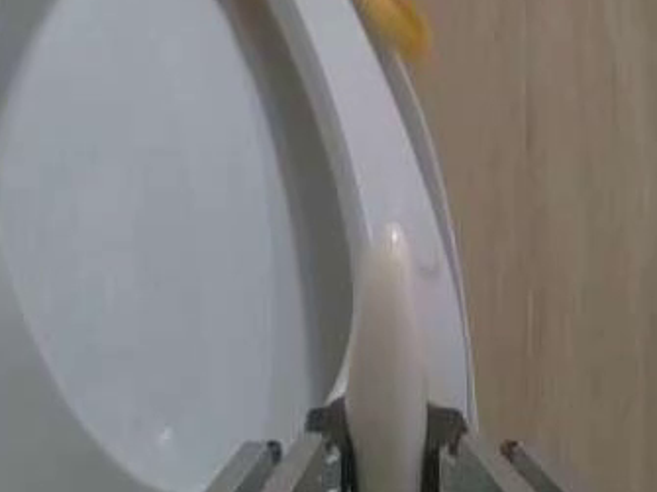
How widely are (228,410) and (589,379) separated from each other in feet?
1.219

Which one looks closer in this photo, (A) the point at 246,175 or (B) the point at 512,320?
(A) the point at 246,175

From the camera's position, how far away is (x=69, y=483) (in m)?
0.243

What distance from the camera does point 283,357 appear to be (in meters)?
0.397

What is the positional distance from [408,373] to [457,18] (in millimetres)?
717

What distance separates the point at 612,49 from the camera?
64.4 centimetres

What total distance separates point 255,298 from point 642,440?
14.03 inches

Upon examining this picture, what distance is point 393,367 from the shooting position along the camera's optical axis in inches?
6.54

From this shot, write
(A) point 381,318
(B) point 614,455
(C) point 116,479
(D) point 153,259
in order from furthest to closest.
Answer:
(B) point 614,455 → (D) point 153,259 → (C) point 116,479 → (A) point 381,318

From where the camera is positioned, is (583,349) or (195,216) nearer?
(195,216)

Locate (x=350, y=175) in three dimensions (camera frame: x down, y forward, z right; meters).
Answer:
(-0.033, 0.388, 0.013)

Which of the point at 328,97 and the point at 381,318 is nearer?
the point at 381,318

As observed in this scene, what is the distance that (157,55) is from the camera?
39.3 cm

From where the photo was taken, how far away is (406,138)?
1.465 ft

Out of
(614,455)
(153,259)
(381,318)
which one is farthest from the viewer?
(614,455)

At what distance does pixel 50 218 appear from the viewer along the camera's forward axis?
317mm

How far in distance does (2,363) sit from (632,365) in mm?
507

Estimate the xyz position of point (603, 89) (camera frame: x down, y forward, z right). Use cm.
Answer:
(-12.2, 64.1, 28.2)

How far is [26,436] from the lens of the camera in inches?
9.20

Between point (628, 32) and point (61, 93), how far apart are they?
21.44 inches

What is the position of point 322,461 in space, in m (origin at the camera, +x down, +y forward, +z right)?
(0.038, 0.154, -0.001)

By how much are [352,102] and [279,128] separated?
5.3cm

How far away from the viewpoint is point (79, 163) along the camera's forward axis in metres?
0.337
